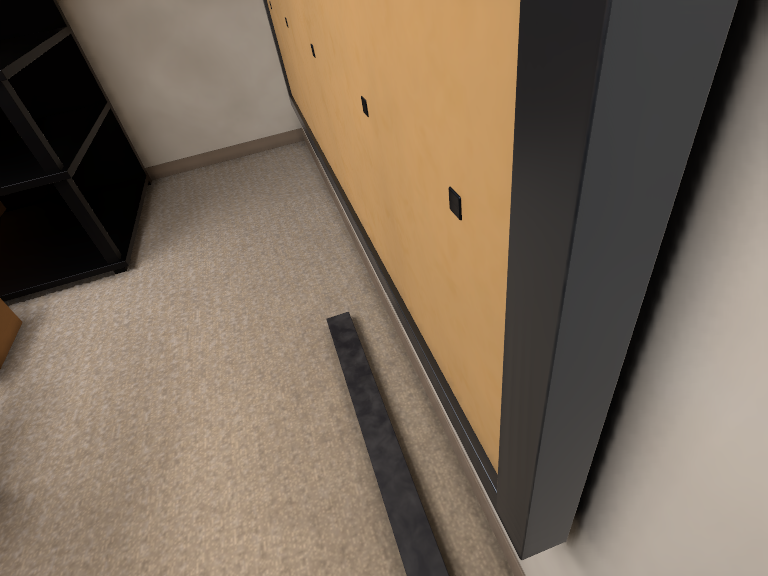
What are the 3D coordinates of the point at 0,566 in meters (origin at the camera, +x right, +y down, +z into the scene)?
(-0.915, 0.664, 1.069)

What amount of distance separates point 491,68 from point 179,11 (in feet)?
8.520

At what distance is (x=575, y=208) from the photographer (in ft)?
0.696

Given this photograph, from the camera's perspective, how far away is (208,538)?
3.441 feet

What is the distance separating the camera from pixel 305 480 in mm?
1123

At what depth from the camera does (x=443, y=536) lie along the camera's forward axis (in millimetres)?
980

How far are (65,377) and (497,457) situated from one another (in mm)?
1579

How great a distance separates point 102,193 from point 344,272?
167.5cm

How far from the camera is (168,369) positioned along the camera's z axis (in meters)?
1.482

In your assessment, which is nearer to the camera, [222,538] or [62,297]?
[222,538]

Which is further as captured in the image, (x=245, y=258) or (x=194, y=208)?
(x=194, y=208)

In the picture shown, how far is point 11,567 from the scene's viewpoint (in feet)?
3.488

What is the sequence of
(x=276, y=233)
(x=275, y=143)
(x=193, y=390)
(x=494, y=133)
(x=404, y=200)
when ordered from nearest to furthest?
1. (x=494, y=133)
2. (x=404, y=200)
3. (x=193, y=390)
4. (x=276, y=233)
5. (x=275, y=143)

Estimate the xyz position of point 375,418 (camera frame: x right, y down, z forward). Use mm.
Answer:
(-22, 344, 1182)

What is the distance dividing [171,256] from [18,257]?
2.454 feet

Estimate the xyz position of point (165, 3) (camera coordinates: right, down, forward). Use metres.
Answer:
(-1.084, -1.411, 2.222)

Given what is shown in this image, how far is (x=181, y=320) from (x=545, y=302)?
163.7 centimetres

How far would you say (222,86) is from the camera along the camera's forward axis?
2.514 m

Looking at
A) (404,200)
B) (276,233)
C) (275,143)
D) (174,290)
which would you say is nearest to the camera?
(404,200)

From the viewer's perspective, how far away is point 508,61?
0.819ft

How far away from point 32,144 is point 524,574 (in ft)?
6.488

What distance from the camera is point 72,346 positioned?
1640mm

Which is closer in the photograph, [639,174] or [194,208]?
[639,174]
